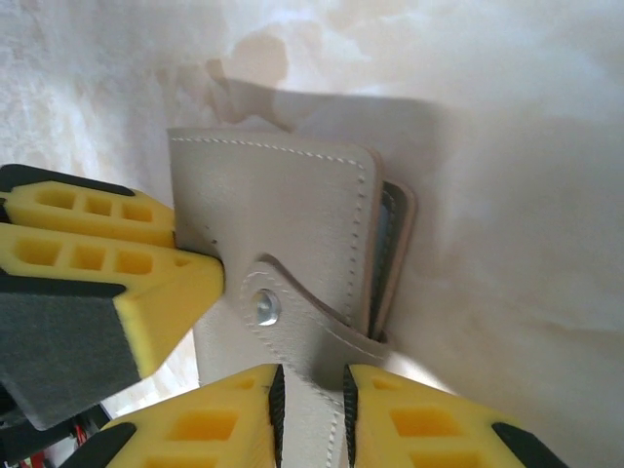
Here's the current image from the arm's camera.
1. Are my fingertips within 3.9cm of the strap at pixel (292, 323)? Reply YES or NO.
YES
